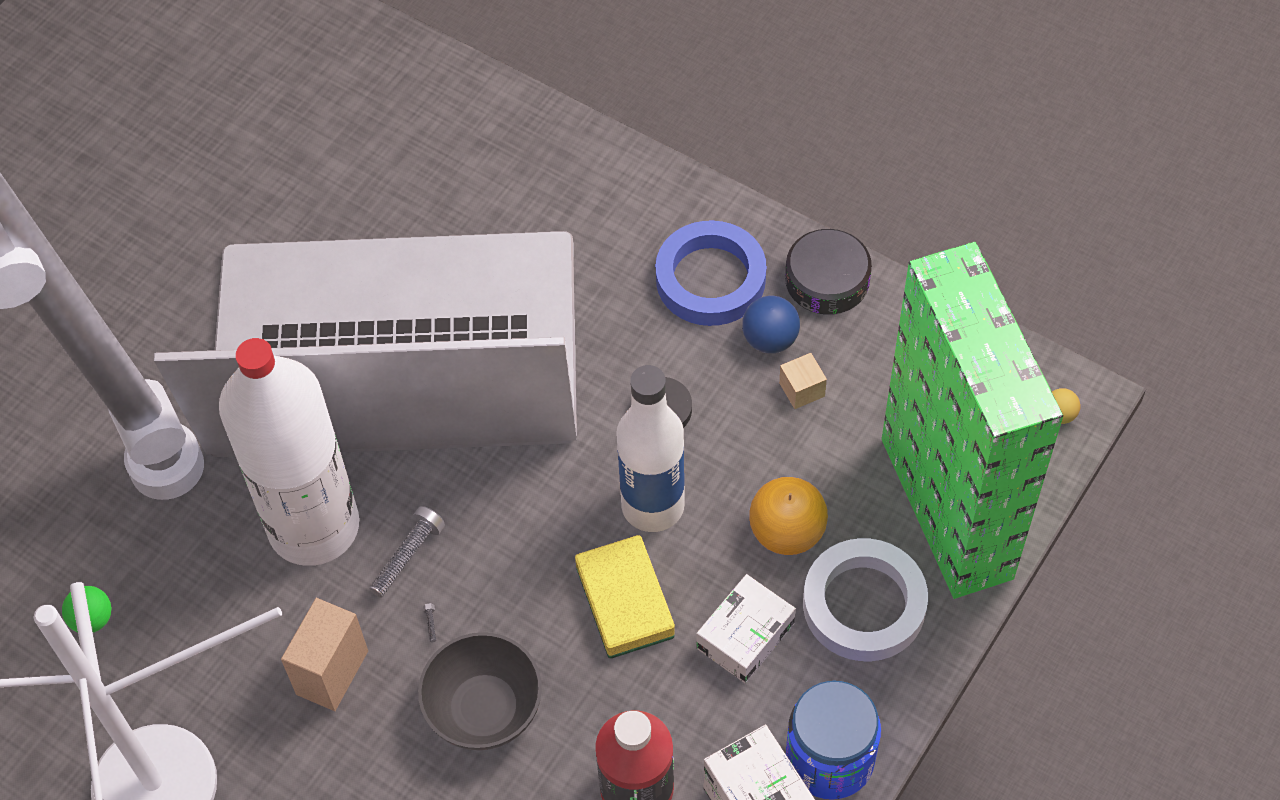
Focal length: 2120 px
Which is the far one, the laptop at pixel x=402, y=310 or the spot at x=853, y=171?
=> The spot at x=853, y=171.
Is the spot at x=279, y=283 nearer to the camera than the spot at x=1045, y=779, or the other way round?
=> The spot at x=279, y=283.
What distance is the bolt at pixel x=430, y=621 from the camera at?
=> 1.95 m.
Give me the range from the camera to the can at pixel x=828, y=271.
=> 2.10 m.
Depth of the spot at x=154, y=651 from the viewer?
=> 1.95 m.
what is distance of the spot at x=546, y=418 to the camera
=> 1.99 m.
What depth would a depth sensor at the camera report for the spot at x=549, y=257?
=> 2.15 m.
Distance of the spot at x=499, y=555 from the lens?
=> 1.99 m.
